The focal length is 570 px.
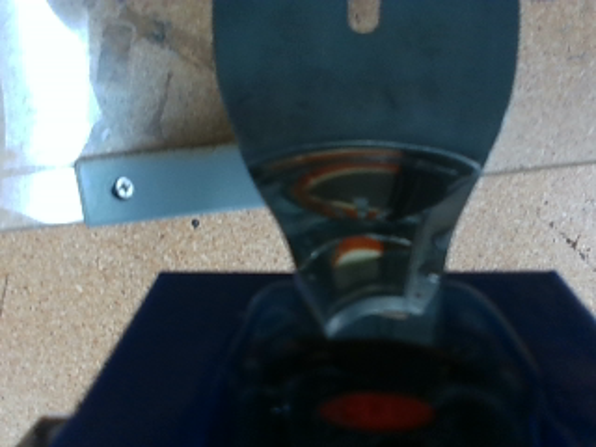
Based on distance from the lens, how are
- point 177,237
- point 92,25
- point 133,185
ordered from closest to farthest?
1. point 133,185
2. point 92,25
3. point 177,237

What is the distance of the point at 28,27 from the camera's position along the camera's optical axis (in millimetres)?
224

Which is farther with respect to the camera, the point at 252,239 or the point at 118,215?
the point at 252,239

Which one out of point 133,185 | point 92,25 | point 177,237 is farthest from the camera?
point 177,237

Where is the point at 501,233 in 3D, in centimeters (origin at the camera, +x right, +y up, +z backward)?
(9.0, -0.5, -26.6)

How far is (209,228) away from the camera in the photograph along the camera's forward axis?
25.4 centimetres

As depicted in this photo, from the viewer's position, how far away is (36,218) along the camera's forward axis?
246 millimetres

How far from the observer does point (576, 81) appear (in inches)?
9.75

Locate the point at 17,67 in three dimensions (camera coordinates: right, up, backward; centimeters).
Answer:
(-11.5, 6.1, -22.8)

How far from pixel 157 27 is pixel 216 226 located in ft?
0.281

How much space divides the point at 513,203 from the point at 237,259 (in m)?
0.129

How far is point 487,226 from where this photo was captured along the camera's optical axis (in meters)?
0.264

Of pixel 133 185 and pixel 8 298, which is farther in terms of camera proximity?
pixel 8 298

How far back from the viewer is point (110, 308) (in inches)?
10.25

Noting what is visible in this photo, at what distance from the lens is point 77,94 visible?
0.763ft

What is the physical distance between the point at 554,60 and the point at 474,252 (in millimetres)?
90

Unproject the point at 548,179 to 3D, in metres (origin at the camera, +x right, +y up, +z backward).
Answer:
(0.109, 0.019, -0.260)

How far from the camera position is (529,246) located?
268 mm

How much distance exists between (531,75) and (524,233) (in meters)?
0.071

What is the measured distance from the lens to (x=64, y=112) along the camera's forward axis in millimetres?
234

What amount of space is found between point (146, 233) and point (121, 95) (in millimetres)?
60

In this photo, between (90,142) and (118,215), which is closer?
(118,215)
